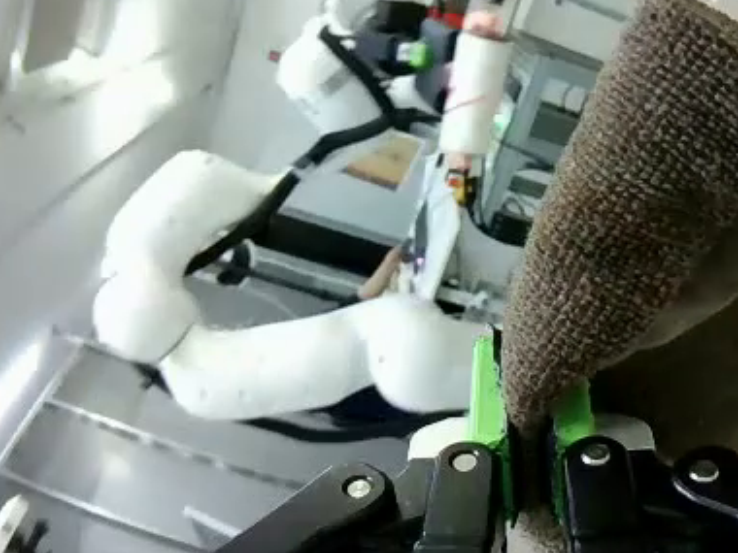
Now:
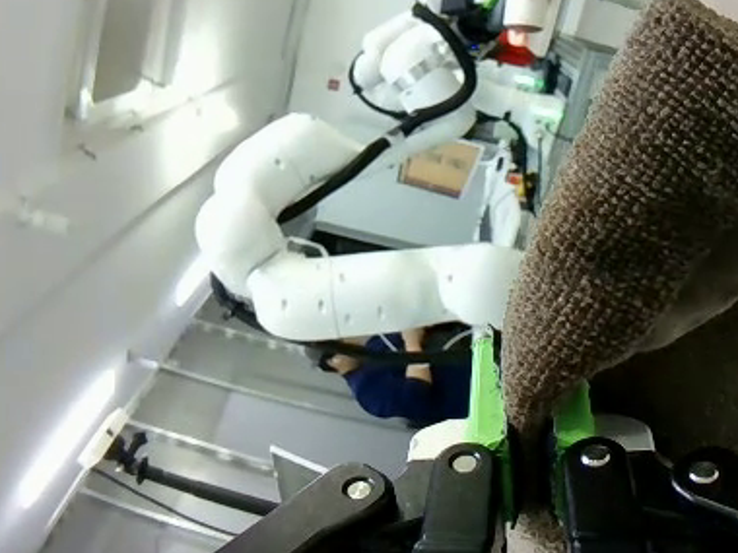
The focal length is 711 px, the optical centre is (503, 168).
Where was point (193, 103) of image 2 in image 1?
[127, 73]
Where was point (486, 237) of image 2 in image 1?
[421, 239]
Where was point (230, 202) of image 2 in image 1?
[141, 243]
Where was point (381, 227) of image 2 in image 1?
[319, 212]
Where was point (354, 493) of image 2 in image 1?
on the gripper
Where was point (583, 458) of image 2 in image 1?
on the gripper
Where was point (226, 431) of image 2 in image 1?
[147, 415]
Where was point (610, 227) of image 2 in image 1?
moved
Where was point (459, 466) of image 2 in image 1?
on the gripper
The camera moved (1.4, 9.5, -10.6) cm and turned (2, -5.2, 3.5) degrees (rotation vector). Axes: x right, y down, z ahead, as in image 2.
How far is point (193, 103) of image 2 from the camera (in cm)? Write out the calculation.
Same point in image 1: (127, 73)
Lens distortion: too large to triangulate
Estimated depth ≈ 380.9 cm
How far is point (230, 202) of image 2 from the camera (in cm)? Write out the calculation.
Same point in image 1: (141, 243)
Lens distortion: too large to triangulate
Estimated depth ≈ 90.8 cm
